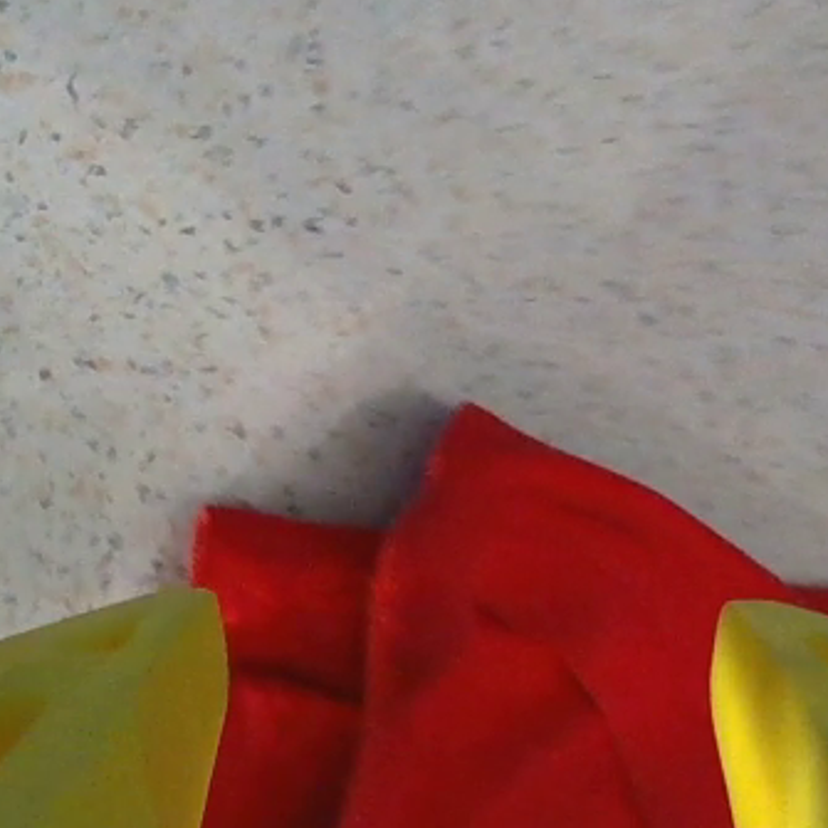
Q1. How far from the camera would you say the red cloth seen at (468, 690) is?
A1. roughly 201 mm

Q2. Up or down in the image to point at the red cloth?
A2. down

